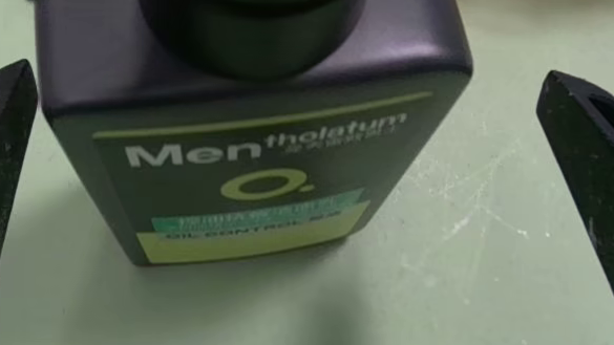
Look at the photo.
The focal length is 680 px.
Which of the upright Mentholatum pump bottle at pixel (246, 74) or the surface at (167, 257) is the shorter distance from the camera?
the upright Mentholatum pump bottle at pixel (246, 74)
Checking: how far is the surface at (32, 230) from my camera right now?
18.1cm
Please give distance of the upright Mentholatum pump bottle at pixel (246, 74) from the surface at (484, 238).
12.3cm
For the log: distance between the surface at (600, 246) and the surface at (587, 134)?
1.7cm
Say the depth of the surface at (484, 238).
19.5cm
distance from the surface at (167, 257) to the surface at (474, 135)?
9.8cm
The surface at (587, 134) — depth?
11.2cm
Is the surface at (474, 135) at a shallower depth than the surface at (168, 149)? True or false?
false
